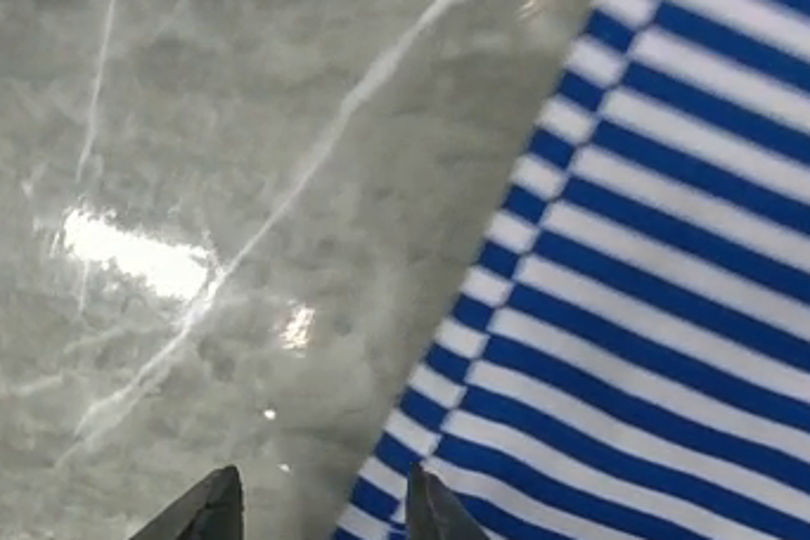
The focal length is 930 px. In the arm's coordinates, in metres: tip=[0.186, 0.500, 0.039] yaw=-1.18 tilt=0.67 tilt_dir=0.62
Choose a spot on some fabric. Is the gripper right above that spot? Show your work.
Fabric: pixel (751, 380)
Where the gripper would land: (347, 454)
Offset right in the picture ≈ 0.068 m
Offset up in the picture ≈ 0.016 m
Picture right, in the arm's axes = (cos(yaw), sin(yaw)) = (cos(-1.18), sin(-1.18)) = (0.381, -0.925)
Picture up, in the arm's axes = (-sin(yaw), cos(yaw)) = (0.925, 0.381)
Move = offset right · picture right + offset up · picture up = 0.068 · (0.381, -0.925) + 0.016 · (0.925, 0.381) = (0.041, -0.057) m
New position = tip + move = (0.186, 0.500) + (0.041, -0.057) = (0.227, 0.443) m
Length of the move = √(0.041² + (-0.057)²) = 0.070 m
Lined up (within 0.02 m)? 0.070 ≥ 0.02, so no
